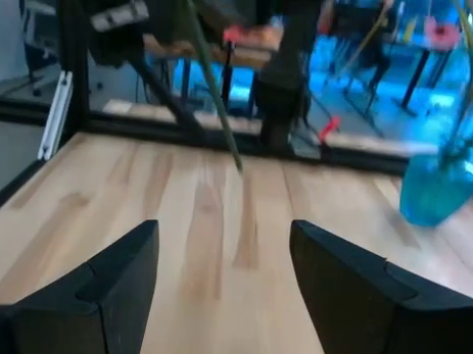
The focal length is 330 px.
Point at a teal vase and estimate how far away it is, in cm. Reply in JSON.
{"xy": [442, 180], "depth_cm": 43.8}
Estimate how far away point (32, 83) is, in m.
3.406
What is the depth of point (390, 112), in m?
3.850
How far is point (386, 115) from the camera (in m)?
3.702
